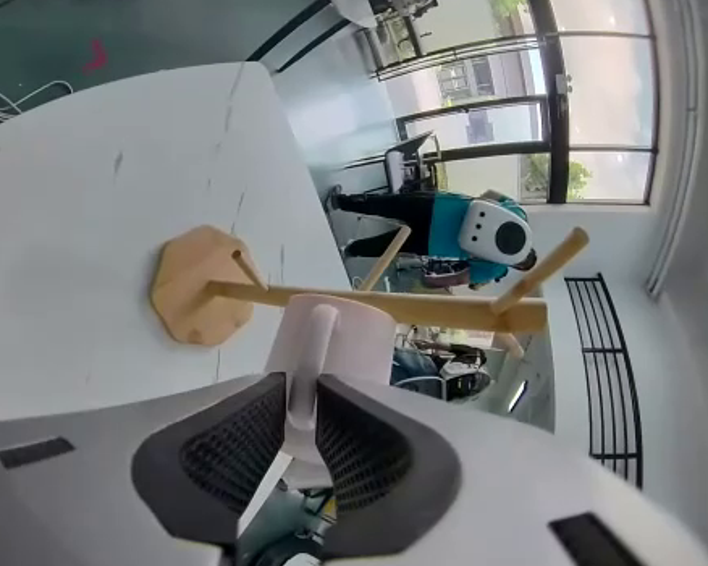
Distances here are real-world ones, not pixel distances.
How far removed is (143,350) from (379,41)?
4390mm

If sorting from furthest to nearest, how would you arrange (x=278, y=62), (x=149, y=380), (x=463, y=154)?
(x=463, y=154), (x=278, y=62), (x=149, y=380)

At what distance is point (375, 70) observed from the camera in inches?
114.62

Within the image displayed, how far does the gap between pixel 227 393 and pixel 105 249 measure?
0.23 metres

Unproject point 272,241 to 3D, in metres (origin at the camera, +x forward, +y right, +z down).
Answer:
(0.389, -0.137, -0.069)

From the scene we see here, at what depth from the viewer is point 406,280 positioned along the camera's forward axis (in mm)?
3858

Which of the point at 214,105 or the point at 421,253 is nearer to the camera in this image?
the point at 214,105

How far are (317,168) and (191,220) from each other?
5.848ft

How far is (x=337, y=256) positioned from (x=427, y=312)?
0.44 meters

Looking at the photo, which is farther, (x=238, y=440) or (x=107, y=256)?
(x=107, y=256)

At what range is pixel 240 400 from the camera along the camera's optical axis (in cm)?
7.7

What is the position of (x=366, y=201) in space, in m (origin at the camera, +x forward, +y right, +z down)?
(1.838, 0.106, -0.628)

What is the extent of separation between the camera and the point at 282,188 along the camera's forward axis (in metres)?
0.40

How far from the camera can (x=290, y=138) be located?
1.343ft

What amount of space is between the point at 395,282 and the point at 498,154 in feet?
8.61

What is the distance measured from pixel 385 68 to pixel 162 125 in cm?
402.8

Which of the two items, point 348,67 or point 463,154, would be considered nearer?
point 348,67

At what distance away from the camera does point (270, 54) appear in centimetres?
121.2

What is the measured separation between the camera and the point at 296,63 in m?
1.47

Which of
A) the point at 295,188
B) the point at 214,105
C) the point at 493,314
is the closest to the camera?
the point at 493,314

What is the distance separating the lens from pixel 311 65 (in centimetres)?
163.5

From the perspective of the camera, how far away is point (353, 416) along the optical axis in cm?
8.2

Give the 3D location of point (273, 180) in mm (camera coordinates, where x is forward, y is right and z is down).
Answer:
(382, -135, -178)
